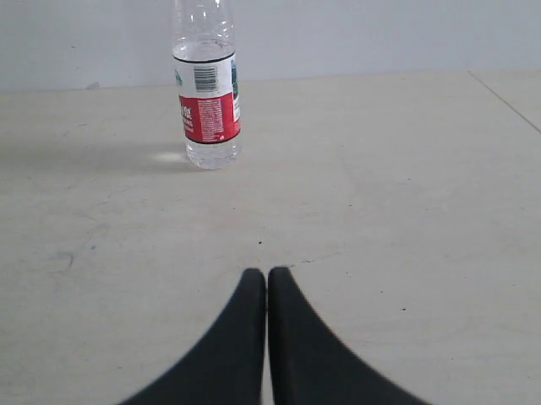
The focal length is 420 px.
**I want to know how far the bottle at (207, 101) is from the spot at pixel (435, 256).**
267 millimeters

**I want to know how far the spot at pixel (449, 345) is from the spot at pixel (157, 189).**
307 millimeters

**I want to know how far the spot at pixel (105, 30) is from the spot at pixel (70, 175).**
256 millimeters

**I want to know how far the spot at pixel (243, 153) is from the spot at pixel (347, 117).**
160 millimeters

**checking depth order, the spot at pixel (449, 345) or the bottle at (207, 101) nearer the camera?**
The spot at pixel (449, 345)

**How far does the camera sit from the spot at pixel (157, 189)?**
444 millimeters

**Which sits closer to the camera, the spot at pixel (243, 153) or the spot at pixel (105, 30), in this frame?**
The spot at pixel (243, 153)

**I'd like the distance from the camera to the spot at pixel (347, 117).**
564 millimeters

